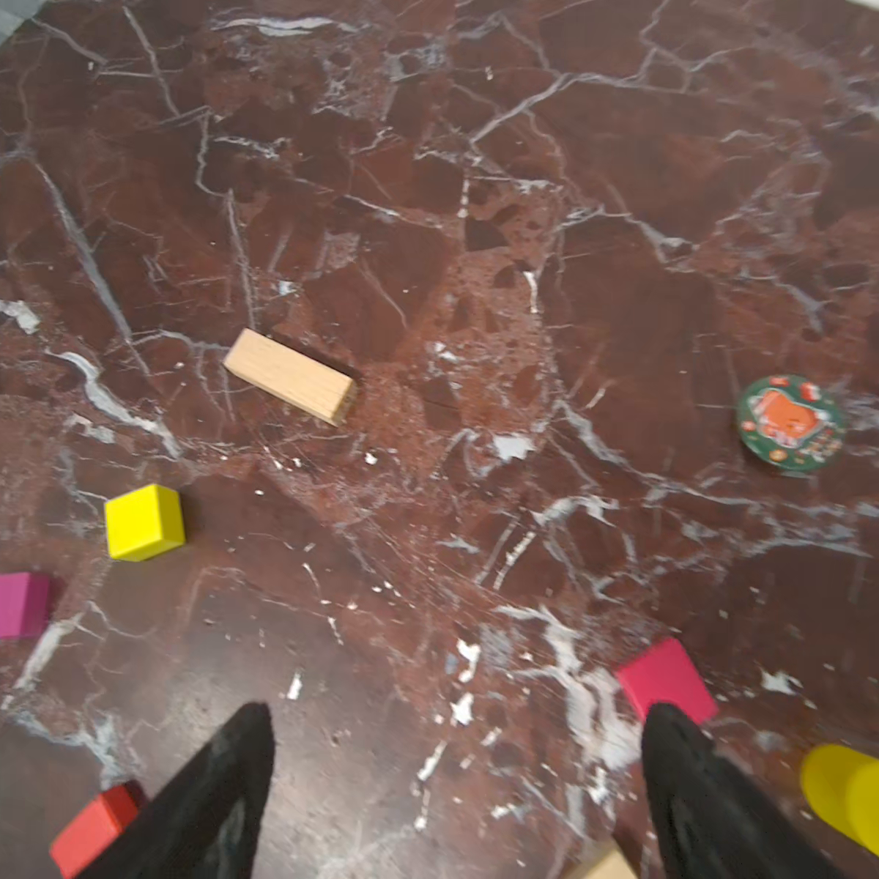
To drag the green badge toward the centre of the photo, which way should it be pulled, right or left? left
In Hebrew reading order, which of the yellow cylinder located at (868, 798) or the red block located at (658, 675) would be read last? the red block
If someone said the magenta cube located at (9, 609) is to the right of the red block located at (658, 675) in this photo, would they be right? no
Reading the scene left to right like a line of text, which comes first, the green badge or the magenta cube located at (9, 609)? the magenta cube
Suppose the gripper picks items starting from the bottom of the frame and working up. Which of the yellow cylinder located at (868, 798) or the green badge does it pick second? the green badge
